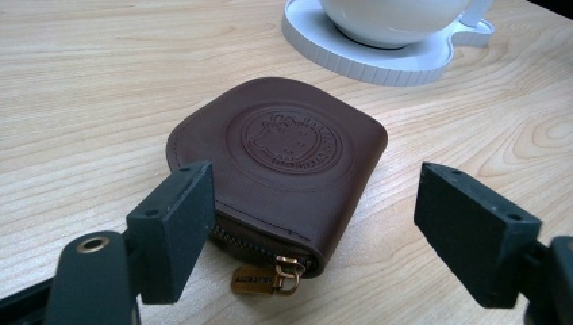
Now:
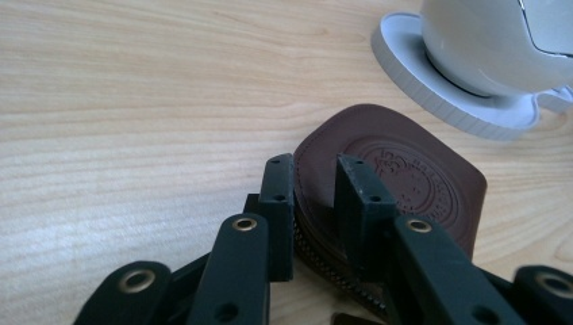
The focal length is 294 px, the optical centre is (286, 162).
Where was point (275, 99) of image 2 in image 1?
[182, 101]
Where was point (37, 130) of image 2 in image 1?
out of view
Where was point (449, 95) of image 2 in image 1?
[358, 55]
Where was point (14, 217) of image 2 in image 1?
out of view
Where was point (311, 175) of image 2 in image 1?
[197, 156]
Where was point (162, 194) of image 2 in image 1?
[70, 211]
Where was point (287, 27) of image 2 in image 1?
[192, 34]
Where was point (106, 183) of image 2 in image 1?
[9, 215]
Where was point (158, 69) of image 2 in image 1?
[60, 102]
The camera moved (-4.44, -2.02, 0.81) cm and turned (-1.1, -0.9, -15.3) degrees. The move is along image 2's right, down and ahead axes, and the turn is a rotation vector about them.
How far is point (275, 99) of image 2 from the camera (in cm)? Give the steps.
In image 1: (182, 101)
Lens distortion: small
Corrected for the turn = (182, 101) rotated by (1.1, 0.9, 15.3) degrees = (207, 71)
Parallax in x = 207 − 275 = -68 px
Pixels from centre = 207 − 286 = -79 px
Depth = (focal length × move right − pixels from centre × move ahead) ÷ parallax = (294 × (-4.44) − (-79) × 0.81) ÷ (-68) = (-1305.36 − (-63.99)) ÷ (-68) = -1241.37 ÷ (-68) = 18.3 cm
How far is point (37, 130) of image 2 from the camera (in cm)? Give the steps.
In image 1: out of view, so can't triangulate
Depth ≈ 12.2 cm
